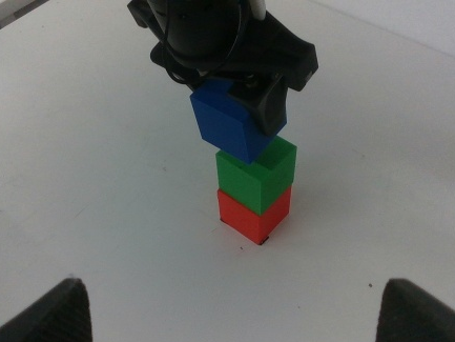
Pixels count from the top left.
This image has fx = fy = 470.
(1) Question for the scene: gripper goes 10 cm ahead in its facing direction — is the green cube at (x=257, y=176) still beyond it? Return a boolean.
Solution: true
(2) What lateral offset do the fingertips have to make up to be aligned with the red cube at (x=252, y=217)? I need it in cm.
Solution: 3.2 cm to the right
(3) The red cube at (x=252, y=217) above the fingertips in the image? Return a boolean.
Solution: true
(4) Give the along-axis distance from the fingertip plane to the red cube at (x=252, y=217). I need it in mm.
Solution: 296 mm
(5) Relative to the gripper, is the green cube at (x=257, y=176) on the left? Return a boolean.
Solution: false
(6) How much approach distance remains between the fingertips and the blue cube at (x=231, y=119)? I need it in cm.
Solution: 22.5 cm
